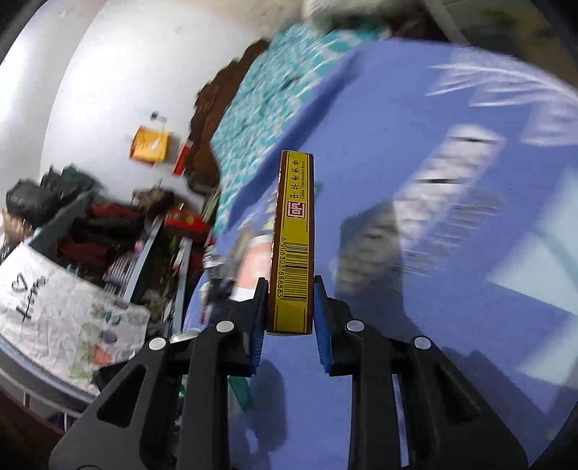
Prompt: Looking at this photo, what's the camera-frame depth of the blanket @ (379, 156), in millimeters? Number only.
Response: 205

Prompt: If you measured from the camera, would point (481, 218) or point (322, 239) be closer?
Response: point (481, 218)

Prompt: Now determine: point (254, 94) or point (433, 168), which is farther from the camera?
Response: point (254, 94)

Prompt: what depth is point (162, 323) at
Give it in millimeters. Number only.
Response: 1225

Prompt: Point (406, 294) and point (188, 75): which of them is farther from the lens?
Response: point (188, 75)

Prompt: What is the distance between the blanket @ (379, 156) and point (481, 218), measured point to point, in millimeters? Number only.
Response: 130

